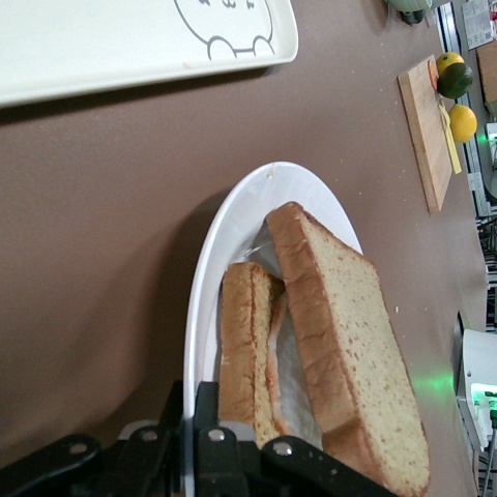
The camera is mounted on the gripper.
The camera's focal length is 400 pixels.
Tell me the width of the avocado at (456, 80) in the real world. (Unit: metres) 0.058 metres.
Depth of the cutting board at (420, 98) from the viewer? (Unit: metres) 0.688 metres.
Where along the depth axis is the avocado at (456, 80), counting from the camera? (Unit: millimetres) 827 millimetres.
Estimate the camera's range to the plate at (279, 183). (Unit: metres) 0.213 metres.
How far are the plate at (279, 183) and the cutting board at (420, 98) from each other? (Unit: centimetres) 61.6 centimetres.
